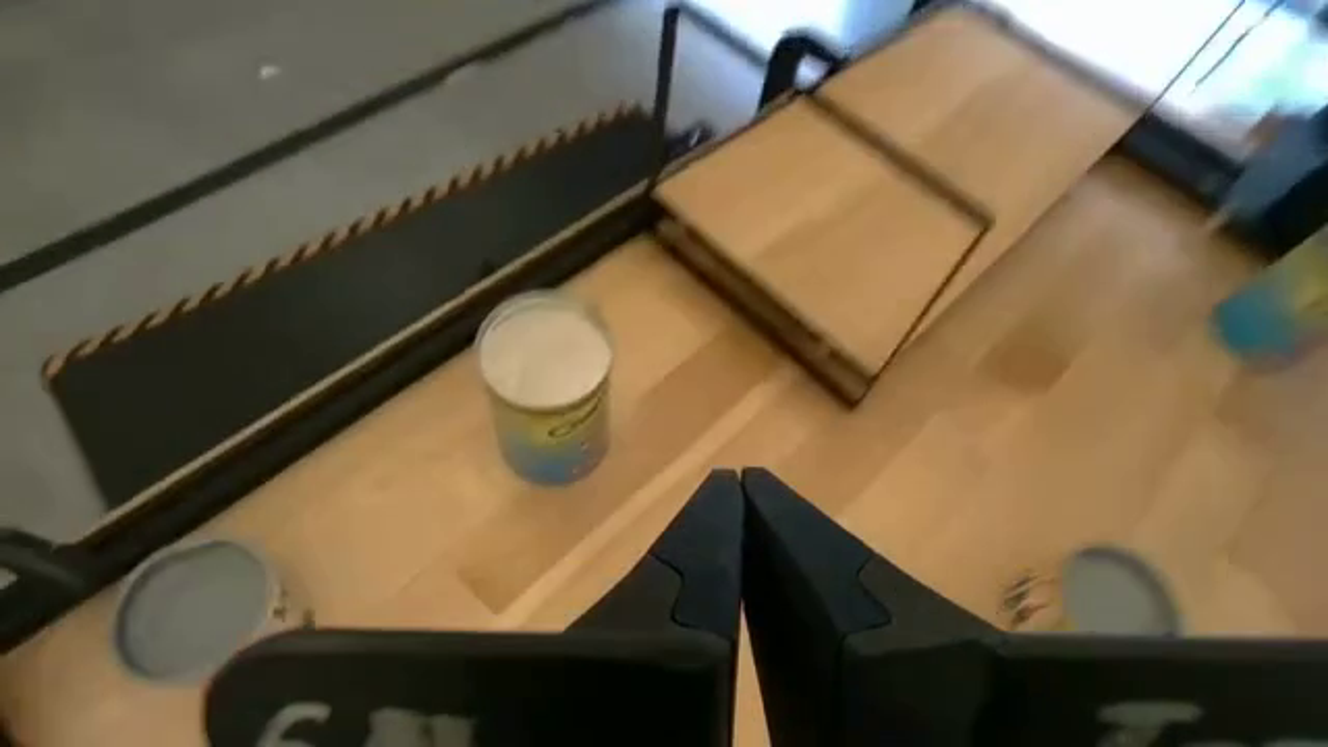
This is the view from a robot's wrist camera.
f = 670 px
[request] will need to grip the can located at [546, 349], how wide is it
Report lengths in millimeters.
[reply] 57 millimeters
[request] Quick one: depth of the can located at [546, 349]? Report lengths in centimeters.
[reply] 33.2 centimeters
